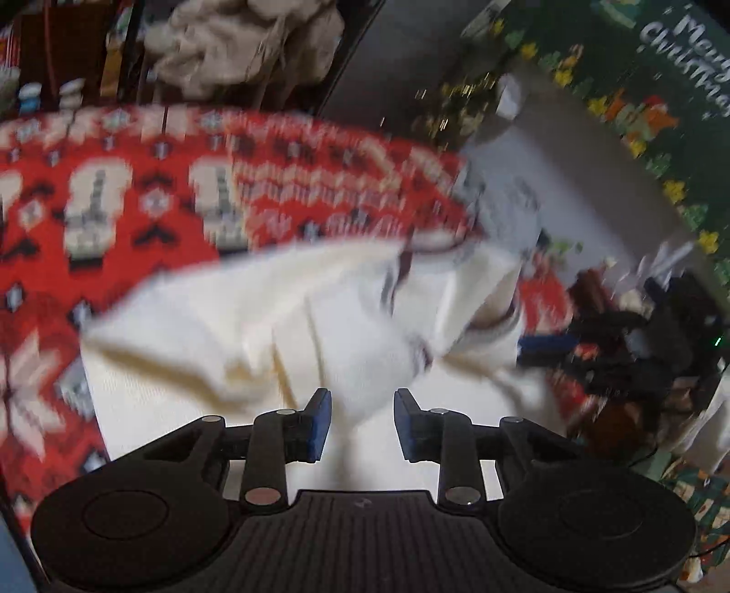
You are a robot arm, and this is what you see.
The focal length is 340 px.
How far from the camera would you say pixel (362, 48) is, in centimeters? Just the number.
113
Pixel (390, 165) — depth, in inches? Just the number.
19
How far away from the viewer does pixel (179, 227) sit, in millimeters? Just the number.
253
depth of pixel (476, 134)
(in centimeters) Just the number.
138
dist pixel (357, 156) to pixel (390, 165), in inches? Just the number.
2
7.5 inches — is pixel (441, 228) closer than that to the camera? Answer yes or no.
no
